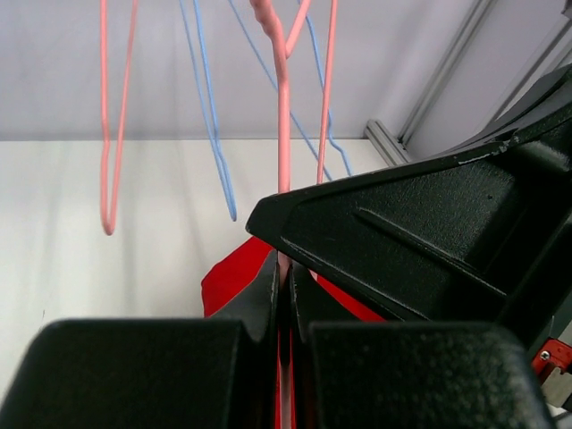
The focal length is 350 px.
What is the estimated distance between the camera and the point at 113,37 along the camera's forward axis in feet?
1.94

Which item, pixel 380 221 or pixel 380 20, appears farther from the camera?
pixel 380 20

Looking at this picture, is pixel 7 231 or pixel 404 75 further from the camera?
pixel 404 75

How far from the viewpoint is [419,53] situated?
2.750ft

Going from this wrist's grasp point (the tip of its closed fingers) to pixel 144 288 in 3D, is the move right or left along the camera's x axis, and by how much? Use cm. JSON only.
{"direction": "left", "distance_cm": 22.3}

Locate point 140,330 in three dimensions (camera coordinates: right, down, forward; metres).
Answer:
(-0.015, 0.011, 0.034)

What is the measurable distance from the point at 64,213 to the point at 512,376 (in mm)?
689

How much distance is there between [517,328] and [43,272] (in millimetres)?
606

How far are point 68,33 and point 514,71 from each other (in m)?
0.85

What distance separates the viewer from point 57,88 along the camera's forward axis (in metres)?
0.63

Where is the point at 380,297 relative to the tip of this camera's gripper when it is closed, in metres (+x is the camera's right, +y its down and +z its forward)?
(0.031, 0.008, -0.036)

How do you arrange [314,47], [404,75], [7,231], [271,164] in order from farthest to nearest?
[404,75] > [271,164] > [314,47] > [7,231]

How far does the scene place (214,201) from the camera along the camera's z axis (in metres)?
0.69

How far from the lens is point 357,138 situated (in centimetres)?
100.1

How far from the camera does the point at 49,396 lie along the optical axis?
0.03 metres

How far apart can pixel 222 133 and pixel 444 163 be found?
769mm

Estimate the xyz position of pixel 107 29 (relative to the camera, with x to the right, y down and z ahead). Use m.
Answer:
(-0.305, -0.316, 0.580)

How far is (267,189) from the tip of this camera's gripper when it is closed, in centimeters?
60.0

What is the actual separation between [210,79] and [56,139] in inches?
13.18

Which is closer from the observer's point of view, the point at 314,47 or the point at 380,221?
the point at 380,221

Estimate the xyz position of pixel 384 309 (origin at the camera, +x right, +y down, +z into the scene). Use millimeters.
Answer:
(31, 30, 112)

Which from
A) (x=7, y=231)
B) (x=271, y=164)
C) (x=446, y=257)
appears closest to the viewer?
(x=446, y=257)

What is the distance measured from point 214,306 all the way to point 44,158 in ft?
1.69

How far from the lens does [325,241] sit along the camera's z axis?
115 mm

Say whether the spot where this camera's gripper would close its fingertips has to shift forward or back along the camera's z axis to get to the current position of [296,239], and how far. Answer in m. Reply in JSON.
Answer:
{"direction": "back", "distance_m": 0.032}

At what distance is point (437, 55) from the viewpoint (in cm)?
86.1

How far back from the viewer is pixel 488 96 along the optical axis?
78.2 cm
